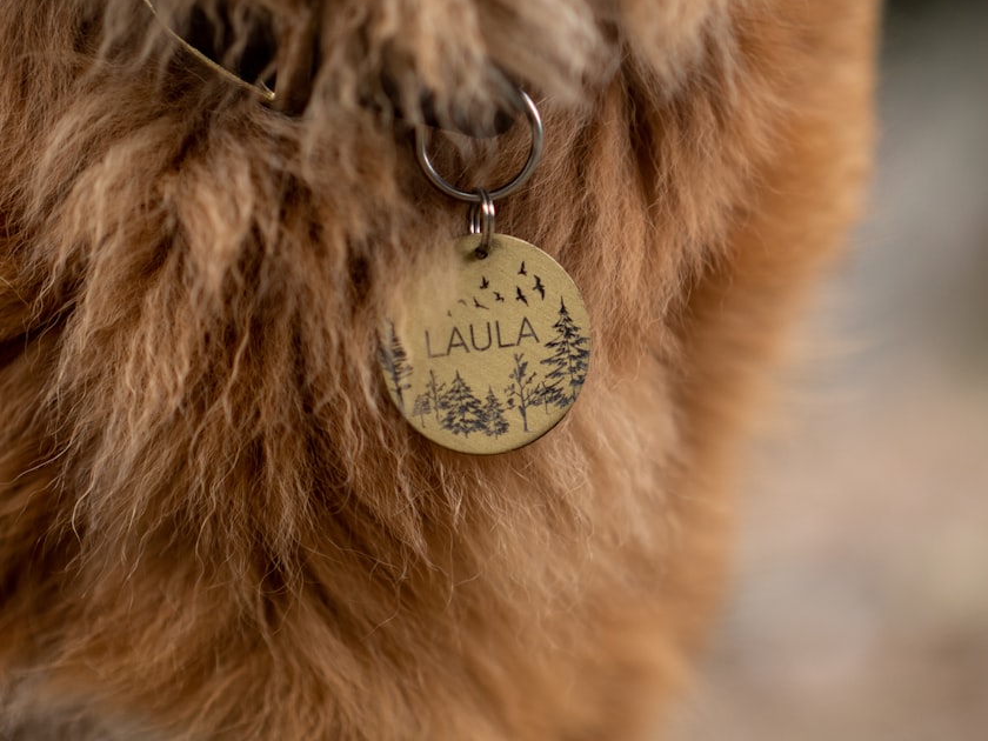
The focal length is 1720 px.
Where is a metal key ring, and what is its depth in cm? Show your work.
Pixel: (503, 188)
Opposite edges: (431, 181), (542, 138)
Apparent size = √((542 - 431)² + (181 - 138)²) = 119 px
Actual size ≈ 1.7 cm
Depth = focal length · actual size / apparent size = 1720 · 1.7 / 119 = 24.6 cm
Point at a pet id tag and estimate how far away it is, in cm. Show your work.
Pixel: (489, 332)
Opposite edges: (475, 452), (521, 92)
Apparent size = √((521 - 475)² + (452 - 92)²) = 363 px
Actual size ≈ 5.3 cm
Depth = focal length · actual size / apparent size = 1720 · 5.3 / 363 = 25.1 cm
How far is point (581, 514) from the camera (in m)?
0.270
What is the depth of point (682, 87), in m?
0.265
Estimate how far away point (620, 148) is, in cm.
26.4
